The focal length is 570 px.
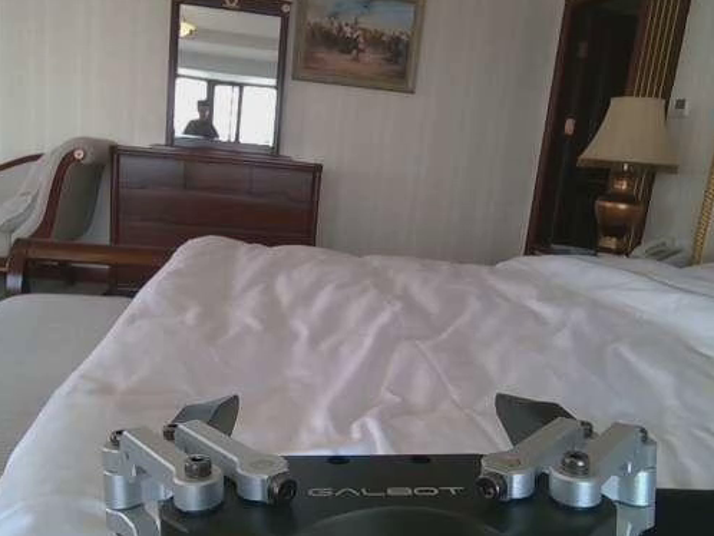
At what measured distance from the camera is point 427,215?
3.901 m

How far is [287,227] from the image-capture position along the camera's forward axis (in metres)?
3.235

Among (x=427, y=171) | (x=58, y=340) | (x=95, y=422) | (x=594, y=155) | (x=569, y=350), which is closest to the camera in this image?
(x=95, y=422)

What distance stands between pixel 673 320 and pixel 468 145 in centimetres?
276.5

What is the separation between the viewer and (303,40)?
3.517m

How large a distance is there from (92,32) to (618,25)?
320.5cm

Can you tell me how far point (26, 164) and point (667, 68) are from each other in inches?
136.97

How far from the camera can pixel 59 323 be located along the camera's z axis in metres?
1.372

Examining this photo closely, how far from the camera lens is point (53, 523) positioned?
35.5cm

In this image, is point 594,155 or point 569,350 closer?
point 569,350

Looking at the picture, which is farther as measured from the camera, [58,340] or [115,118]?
[115,118]

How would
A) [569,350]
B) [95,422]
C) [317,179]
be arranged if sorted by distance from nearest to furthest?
[95,422] < [569,350] < [317,179]

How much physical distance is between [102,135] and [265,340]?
10.010ft

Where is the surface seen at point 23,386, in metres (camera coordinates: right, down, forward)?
(-0.609, 0.216, 1.004)

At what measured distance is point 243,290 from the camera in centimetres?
116.7

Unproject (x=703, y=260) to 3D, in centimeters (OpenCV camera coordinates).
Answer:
(150.3, -3.4, 249.2)

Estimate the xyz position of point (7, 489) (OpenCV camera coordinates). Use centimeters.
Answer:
(-25.3, 16.1, 39.6)

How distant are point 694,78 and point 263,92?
91.11 inches

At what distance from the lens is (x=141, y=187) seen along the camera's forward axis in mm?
3054

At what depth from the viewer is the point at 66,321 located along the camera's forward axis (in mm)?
1390

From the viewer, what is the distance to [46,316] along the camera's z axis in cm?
140.7

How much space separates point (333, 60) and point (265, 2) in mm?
527

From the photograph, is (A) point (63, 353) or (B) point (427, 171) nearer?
(A) point (63, 353)
